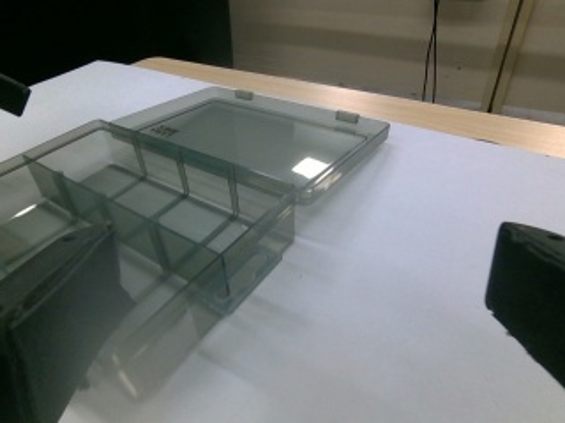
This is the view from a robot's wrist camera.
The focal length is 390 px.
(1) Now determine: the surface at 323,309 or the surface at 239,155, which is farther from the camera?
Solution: surface at 239,155
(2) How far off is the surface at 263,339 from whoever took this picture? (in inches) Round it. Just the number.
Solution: 7
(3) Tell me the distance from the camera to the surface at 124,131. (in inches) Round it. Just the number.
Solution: 11
